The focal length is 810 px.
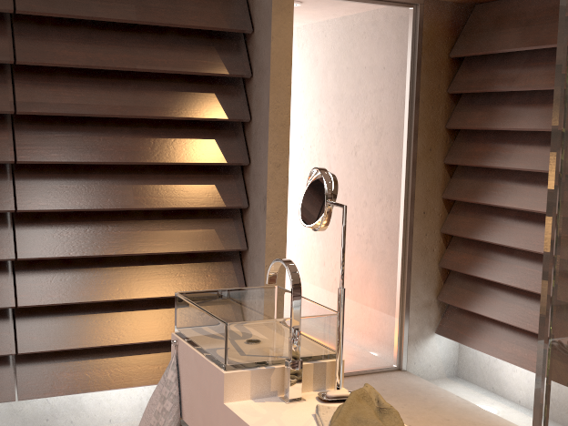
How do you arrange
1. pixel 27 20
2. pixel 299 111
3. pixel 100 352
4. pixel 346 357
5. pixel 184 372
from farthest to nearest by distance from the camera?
pixel 346 357, pixel 299 111, pixel 100 352, pixel 27 20, pixel 184 372

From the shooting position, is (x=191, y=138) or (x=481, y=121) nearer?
(x=191, y=138)

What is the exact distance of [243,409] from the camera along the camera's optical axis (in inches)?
78.9

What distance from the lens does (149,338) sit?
3.42m

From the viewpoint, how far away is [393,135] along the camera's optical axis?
4.27m

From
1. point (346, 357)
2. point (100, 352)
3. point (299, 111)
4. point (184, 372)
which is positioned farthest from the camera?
point (346, 357)

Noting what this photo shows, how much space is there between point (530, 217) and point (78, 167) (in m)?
2.13

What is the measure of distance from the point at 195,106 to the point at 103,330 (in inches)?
39.9

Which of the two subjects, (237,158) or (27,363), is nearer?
(27,363)

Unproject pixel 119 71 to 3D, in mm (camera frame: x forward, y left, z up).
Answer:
(3343, 680, 586)

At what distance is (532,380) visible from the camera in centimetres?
405

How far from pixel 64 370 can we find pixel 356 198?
172 cm

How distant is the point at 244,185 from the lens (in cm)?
361

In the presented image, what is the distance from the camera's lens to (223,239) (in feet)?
11.6

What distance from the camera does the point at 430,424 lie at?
3.63 m

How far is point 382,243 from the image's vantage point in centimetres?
431

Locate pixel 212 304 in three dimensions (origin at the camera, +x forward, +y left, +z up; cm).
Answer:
(245, 22, -28)

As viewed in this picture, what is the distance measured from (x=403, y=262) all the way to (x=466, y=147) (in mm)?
699

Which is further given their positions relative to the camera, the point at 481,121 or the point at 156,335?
the point at 481,121

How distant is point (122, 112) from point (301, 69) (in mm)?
1079

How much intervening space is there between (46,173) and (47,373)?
0.82 m

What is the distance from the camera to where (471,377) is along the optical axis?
176 inches

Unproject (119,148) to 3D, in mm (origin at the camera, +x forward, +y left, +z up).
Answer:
(3303, 672, 262)
